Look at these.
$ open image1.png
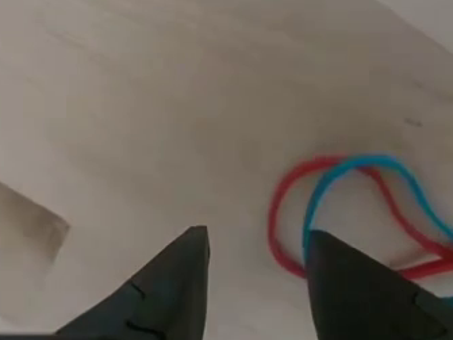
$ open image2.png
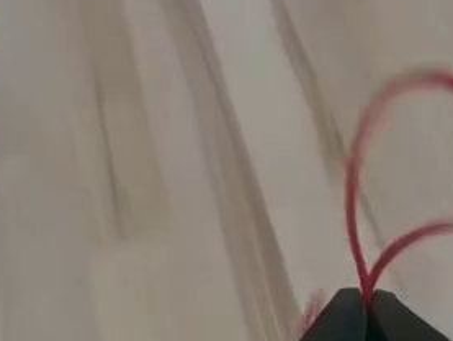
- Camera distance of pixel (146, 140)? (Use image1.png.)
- 116 millimetres.
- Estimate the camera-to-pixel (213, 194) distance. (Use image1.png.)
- 120 millimetres.
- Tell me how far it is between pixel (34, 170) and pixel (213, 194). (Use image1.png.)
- 51 millimetres.
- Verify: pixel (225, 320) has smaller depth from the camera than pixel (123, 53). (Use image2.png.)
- Yes.
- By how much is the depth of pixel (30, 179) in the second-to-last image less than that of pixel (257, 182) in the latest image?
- 144 millimetres.
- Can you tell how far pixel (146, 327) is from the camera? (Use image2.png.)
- 249 millimetres.
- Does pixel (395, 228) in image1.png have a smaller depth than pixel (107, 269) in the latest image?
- Yes.
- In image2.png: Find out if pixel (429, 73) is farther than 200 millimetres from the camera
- Yes.
